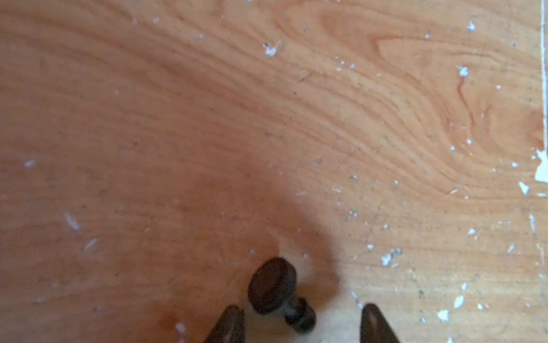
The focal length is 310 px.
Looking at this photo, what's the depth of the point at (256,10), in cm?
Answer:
approximately 9.8 centimeters
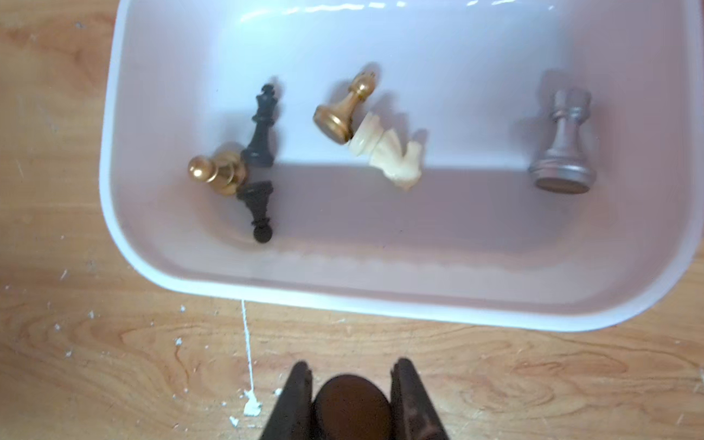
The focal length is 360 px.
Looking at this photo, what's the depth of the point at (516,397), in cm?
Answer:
approximately 20.3 centimeters
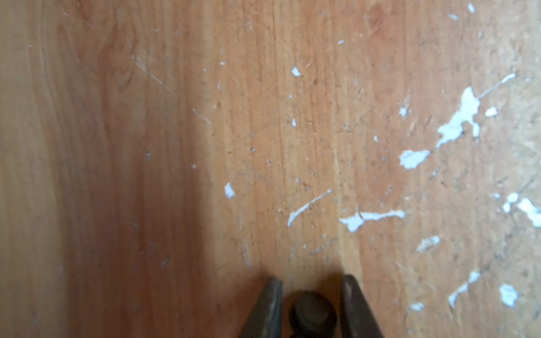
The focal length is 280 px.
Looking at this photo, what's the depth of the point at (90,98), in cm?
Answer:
approximately 11.8 centimeters
